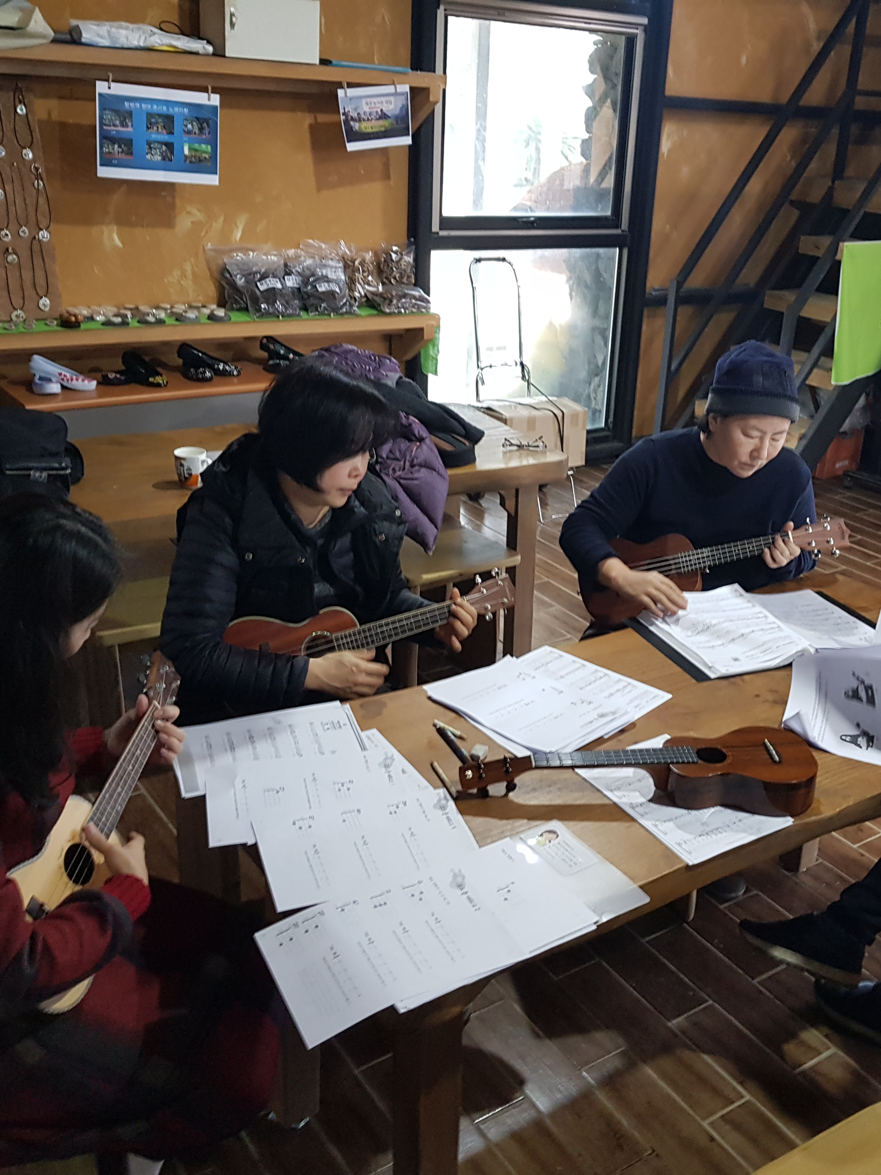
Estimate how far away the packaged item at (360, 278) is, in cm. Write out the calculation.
Opposite edges: (354, 246), (364, 301)
Physical span ≈ 23.1 cm
Span in the image = √((364 − 354)² + (301 − 246)²) = 56 px
Focal length ≈ 1180 px
Depth = focal length × physical span / span in the image = 1180 × 23.1 / 56 = 486.8 cm
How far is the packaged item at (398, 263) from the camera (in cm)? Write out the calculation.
Opposite edges: (409, 240), (408, 285)
Physical span ≈ 18.6 cm
Span in the image = √((409 − 408)² + (285 − 240)²) = 45 px
Depth = focal length × physical span / span in the image = 1180 × 18.6 / 45 = 487.7 cm
